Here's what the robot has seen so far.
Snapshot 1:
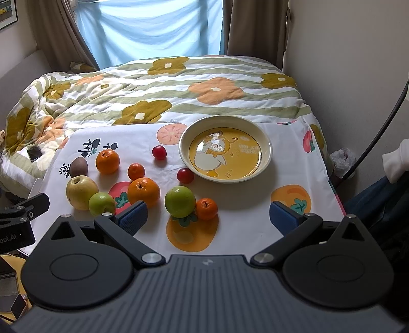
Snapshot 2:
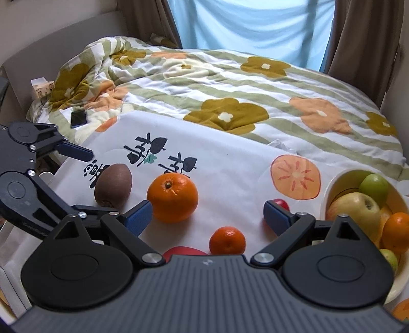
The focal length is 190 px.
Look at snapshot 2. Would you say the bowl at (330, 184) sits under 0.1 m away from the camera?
No.

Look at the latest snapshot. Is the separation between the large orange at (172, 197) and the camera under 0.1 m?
No.

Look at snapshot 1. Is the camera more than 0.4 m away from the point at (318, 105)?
Yes.

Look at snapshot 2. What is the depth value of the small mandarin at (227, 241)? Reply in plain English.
The camera depth at the small mandarin at (227, 241) is 0.170 m.

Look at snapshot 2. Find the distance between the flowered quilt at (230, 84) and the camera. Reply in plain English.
The flowered quilt at (230, 84) is at a depth of 0.838 m.

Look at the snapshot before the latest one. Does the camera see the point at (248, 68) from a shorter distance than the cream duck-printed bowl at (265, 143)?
No.

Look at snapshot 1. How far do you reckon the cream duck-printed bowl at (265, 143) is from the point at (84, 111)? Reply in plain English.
The real-world distance between the cream duck-printed bowl at (265, 143) and the point at (84, 111) is approximately 1.008 m.

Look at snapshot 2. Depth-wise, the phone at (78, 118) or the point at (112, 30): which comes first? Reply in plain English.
Between the phone at (78, 118) and the point at (112, 30), the one more in the foreground is the phone at (78, 118).

